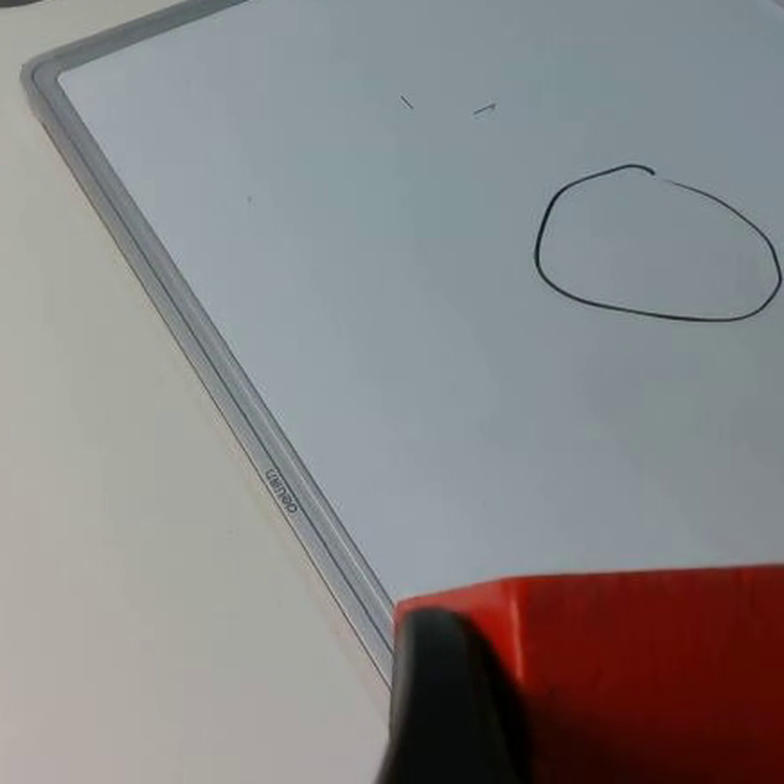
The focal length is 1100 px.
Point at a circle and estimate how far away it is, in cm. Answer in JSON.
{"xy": [659, 245], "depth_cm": 50.8}
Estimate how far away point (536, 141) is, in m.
0.548
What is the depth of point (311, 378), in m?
0.475
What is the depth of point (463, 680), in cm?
9.4
